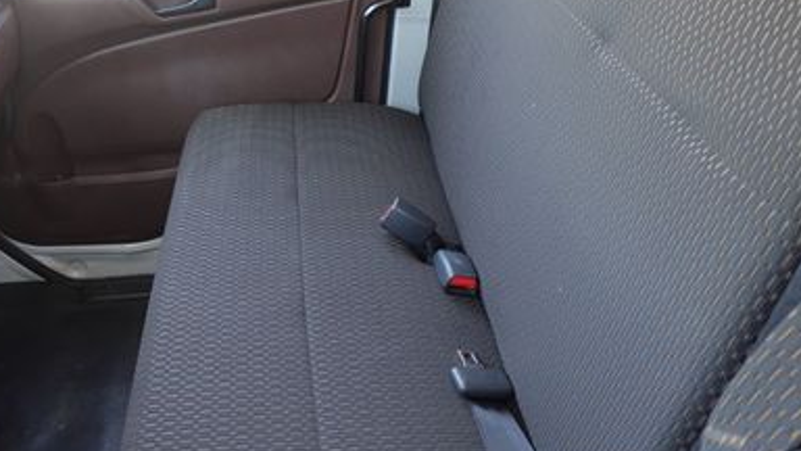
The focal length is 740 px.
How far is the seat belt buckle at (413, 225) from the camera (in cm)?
115.6
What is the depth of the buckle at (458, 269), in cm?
108.8
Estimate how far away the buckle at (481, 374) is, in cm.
92.1
